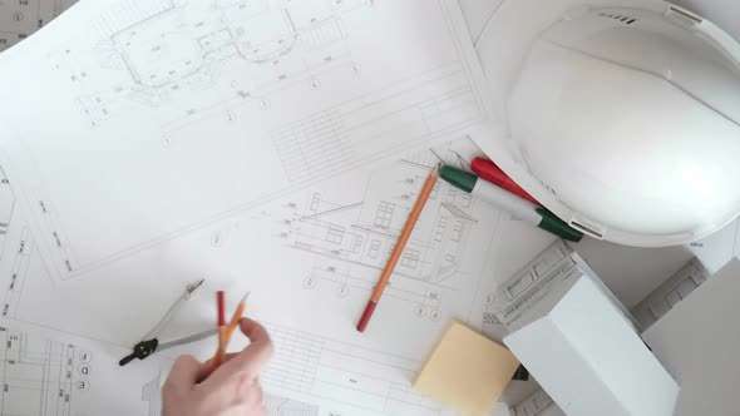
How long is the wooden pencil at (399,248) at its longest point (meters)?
I'd guess 0.173 m.
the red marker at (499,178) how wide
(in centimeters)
Around 1.4 cm, I'd say.
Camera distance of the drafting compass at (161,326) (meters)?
Roughly 0.952 m.
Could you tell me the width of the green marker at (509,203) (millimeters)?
Best guess: 17 mm.
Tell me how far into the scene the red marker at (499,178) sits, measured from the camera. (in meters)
0.933 m from the camera.
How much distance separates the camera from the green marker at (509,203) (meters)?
Somewhere near 0.935 m.
